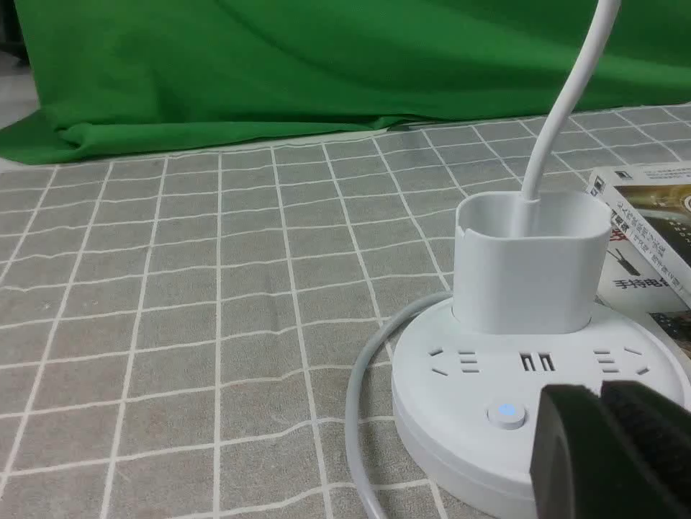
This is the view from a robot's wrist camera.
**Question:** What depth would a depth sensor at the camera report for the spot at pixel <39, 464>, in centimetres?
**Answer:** 30.2 centimetres

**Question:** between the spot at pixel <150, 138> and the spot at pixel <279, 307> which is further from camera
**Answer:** the spot at pixel <150, 138>

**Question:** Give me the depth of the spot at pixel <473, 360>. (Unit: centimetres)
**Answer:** 30.4 centimetres

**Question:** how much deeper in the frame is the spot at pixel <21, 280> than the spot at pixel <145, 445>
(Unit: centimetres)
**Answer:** 12.4 centimetres

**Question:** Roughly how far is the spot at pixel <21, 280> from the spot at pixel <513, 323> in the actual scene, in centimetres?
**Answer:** 31.8 centimetres

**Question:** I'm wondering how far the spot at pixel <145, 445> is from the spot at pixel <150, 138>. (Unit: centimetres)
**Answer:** 36.8 centimetres

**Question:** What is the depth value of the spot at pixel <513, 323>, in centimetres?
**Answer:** 31.5 centimetres

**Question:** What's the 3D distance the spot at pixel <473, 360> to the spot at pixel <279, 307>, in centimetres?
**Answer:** 13.6 centimetres

